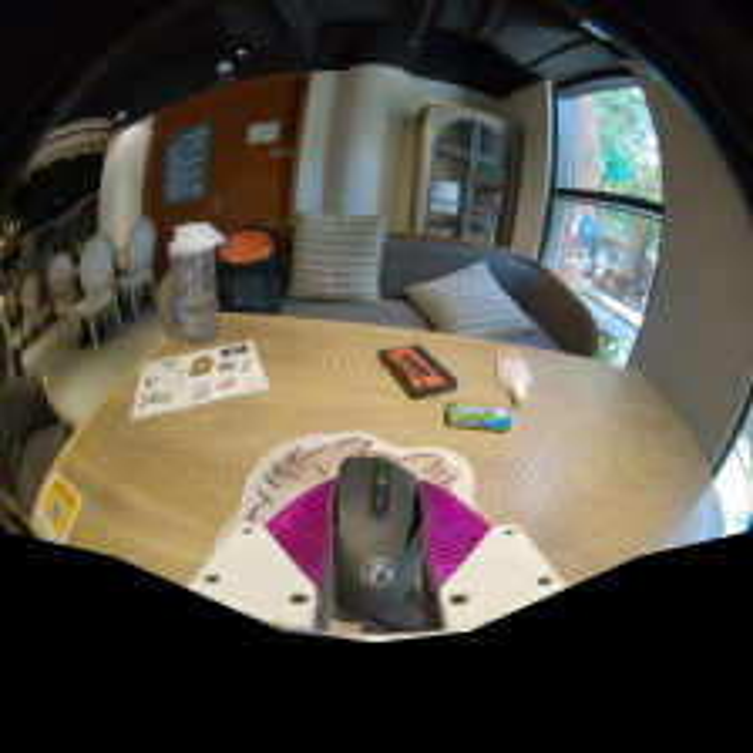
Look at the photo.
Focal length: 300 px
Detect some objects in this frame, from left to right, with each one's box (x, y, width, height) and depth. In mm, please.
sticker sheet: [131, 340, 138, 80], 398 mm
gray sofa: [158, 229, 440, 127], 1181 mm
clear plastic bottle: [168, 222, 57, 121], 375 mm
black backpack: [215, 222, 64, 91], 1112 mm
striped pillow: [286, 212, 101, 91], 1258 mm
striped pillow: [403, 262, 131, 78], 1208 mm
wooden display cabinet: [410, 101, 111, 144], 1952 mm
green gum pack: [444, 403, 67, 31], 365 mm

